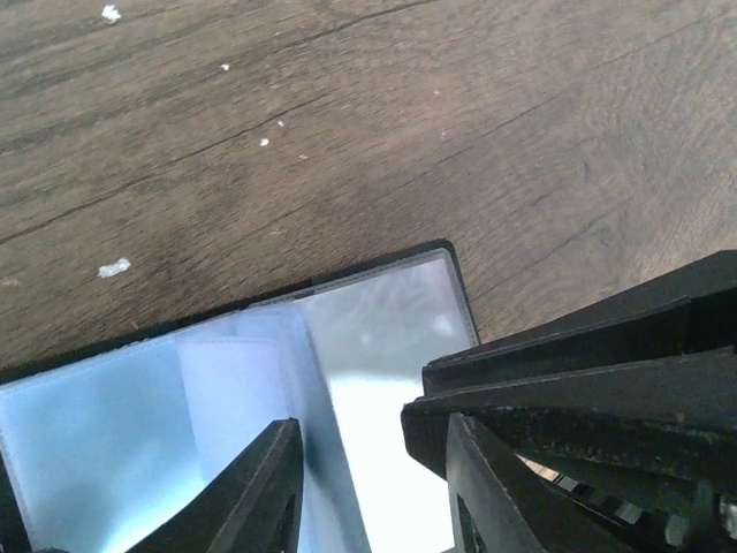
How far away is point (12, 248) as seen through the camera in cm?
12.2

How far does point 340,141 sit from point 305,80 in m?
0.02

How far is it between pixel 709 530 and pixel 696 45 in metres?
0.27

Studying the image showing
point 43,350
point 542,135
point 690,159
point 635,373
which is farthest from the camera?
point 690,159

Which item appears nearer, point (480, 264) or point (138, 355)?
point (138, 355)

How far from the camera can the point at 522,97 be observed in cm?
19.5

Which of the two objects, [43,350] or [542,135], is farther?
[542,135]

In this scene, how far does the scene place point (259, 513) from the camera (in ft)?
0.21

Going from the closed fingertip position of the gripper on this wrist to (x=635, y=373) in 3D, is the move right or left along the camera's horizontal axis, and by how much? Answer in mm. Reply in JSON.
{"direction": "right", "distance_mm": 44}

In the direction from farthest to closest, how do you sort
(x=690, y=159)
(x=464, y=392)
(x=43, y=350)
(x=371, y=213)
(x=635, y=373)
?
(x=690, y=159) → (x=371, y=213) → (x=43, y=350) → (x=464, y=392) → (x=635, y=373)

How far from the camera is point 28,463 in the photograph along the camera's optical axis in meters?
0.12

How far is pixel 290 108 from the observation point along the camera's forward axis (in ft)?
0.51

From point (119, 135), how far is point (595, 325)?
14.1 centimetres

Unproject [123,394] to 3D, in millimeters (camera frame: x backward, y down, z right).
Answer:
(-129, 33, -72)

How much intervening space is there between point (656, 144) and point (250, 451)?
24.3 centimetres

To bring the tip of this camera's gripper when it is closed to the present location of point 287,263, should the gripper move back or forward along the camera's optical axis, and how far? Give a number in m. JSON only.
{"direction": "forward", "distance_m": 0.056}

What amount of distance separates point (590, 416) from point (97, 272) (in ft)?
0.43

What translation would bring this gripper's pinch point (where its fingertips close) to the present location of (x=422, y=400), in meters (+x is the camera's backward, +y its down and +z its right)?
(-0.012, -0.006, 0.011)

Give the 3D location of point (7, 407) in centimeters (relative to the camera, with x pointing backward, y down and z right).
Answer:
(-11.8, 3.4, -9.7)

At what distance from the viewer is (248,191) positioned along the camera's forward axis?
0.485ft

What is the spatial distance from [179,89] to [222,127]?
17 millimetres

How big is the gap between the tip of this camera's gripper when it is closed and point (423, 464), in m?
0.02

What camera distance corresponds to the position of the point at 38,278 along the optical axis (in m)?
0.12

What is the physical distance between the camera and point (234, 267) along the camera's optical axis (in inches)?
5.68

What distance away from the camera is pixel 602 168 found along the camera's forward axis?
0.21 metres

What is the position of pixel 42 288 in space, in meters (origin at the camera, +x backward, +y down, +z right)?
(-0.124, 0.002, -0.092)

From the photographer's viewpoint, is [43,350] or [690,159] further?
[690,159]
